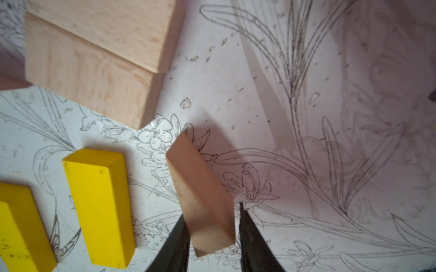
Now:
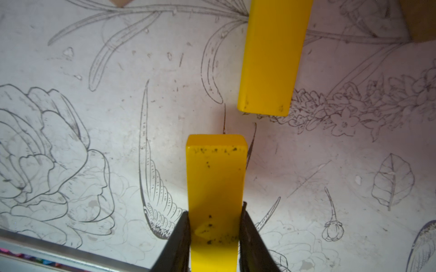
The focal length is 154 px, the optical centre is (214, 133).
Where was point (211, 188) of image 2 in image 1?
out of view
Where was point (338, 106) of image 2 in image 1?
[151, 232]
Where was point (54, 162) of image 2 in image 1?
out of view
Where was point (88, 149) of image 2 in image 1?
out of view
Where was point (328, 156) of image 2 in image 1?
[144, 258]
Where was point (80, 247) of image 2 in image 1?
out of view
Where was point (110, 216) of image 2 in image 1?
out of view
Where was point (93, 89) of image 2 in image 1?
out of view
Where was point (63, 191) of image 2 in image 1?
out of view
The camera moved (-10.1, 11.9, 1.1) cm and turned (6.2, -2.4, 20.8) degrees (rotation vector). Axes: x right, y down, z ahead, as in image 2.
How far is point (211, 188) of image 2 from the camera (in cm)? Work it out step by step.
Same point in image 1: out of view, so can't triangulate
Depth by eye ≈ 8.0 cm
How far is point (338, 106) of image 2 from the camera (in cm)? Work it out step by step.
Same point in image 1: (151, 232)
Lens distortion: small, but non-square pixels can throw off triangulation
Depth by eye ≈ 10.7 cm
